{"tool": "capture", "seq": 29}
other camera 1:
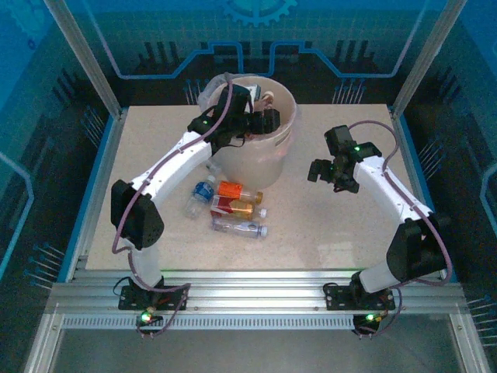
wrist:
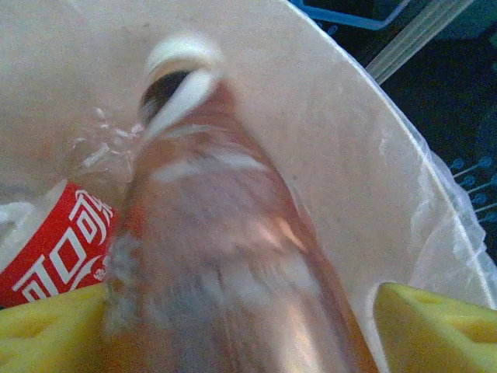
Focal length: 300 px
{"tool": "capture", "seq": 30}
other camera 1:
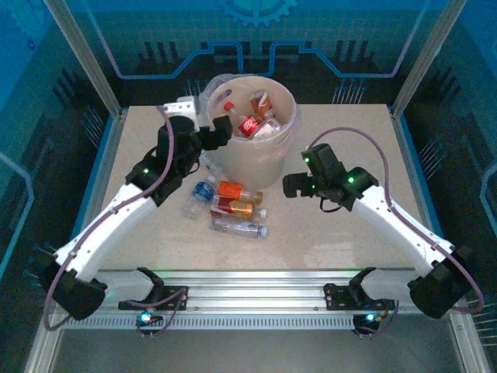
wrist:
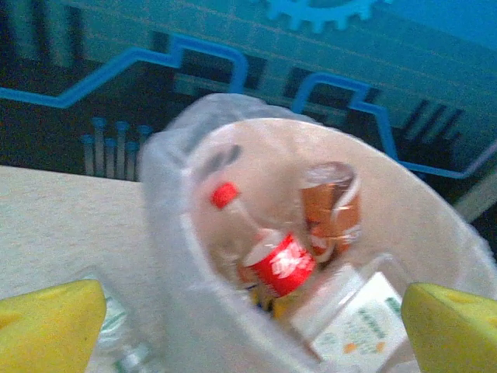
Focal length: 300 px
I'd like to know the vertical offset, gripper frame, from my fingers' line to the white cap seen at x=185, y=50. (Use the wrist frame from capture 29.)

up by 65mm

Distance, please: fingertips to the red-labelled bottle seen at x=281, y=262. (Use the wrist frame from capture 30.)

215mm

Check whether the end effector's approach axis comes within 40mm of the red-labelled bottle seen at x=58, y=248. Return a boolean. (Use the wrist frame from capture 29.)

false

